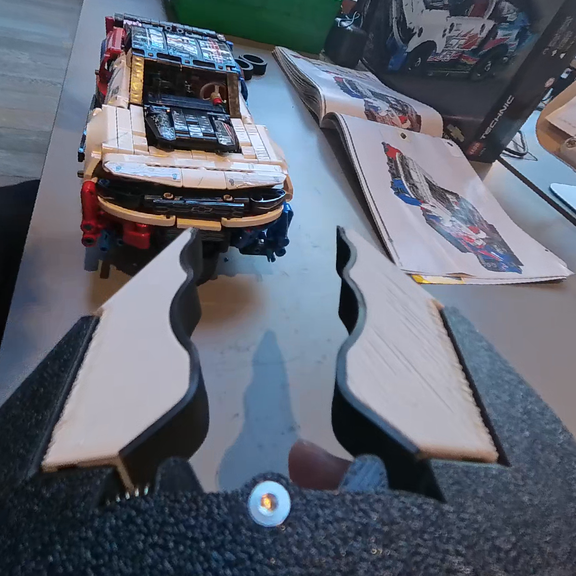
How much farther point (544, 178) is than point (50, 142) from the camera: 28.0cm.
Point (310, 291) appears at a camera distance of 26.0cm.
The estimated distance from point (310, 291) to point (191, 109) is 14.9cm.
